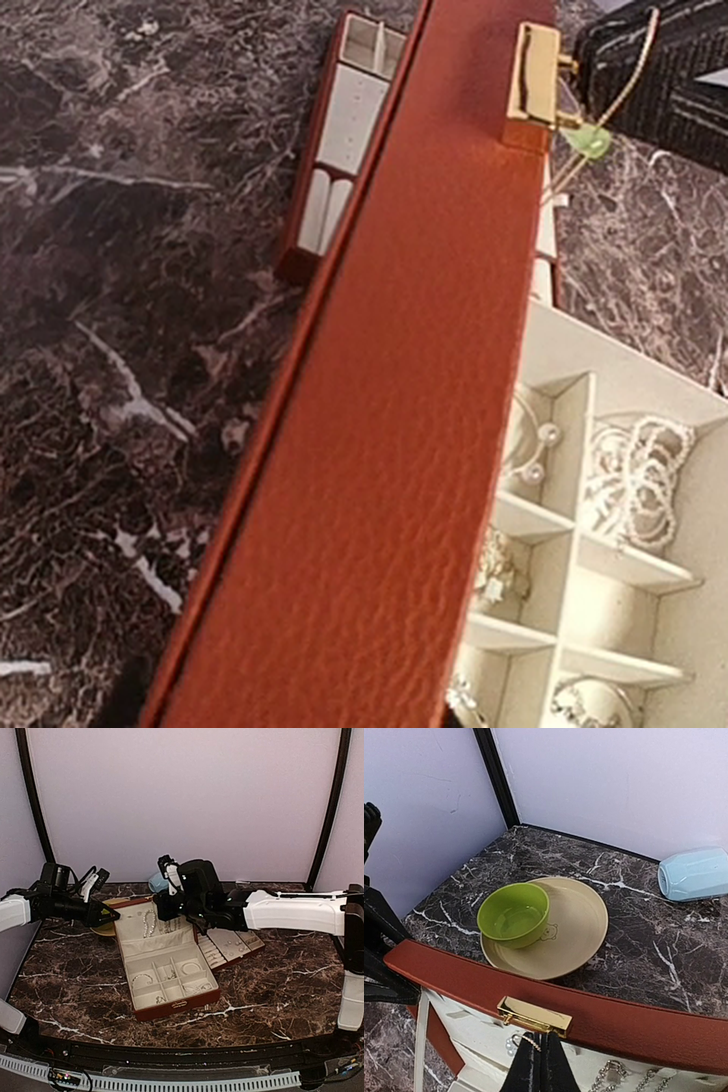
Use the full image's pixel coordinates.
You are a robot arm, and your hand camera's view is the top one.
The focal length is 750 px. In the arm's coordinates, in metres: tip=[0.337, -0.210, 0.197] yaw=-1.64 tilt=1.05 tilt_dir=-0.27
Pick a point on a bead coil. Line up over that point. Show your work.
Bead coil: pixel (640, 479)
Where the gripper would land: (274, 682)
Offset right in the picture ~ 0.250 m
Offset up in the picture ~ 0.099 m
Picture right, in the arm's axes = (cos(yaw), sin(yaw)) = (cos(-1.64), sin(-1.64)) = (-0.069, -0.998)
Picture up, in the arm's axes = (-sin(yaw), cos(yaw)) = (0.998, -0.069)
Move = offset right * picture right + offset up * picture up = 0.250 * (-0.069, -0.998) + 0.099 * (0.998, -0.069) = (0.082, -0.256) m
Target = tip + move = (0.337, -0.210) + (0.082, -0.256) = (0.419, -0.466) m
Length of the move = sqrt(0.082**2 + (-0.256)**2) = 0.269 m
Already lined up (within 0.02 m)? 0.269 >= 0.02, so no
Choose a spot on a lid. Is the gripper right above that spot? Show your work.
Lid: pixel (406, 395)
Where the gripper would land: (274, 682)
Offset right in the picture ~ 0.006 m
Offset up in the picture ~ 0.030 m
Picture right, in the arm's axes = (cos(yaw), sin(yaw)) = (cos(-1.64), sin(-1.64)) = (-0.069, -0.998)
Picture up, in the arm's axes = (-sin(yaw), cos(yaw)) = (0.998, -0.069)
Move = offset right * picture right + offset up * picture up = 0.006 * (-0.069, -0.998) + 0.030 * (0.998, -0.069) = (0.030, -0.008) m
Target = tip + move = (0.337, -0.210) + (0.030, -0.008) = (0.367, -0.218) m
Length of the move = sqrt(0.030**2 + (-0.008)**2) = 0.031 m
Lined up (within 0.02 m)? 0.031 >= 0.02, so no
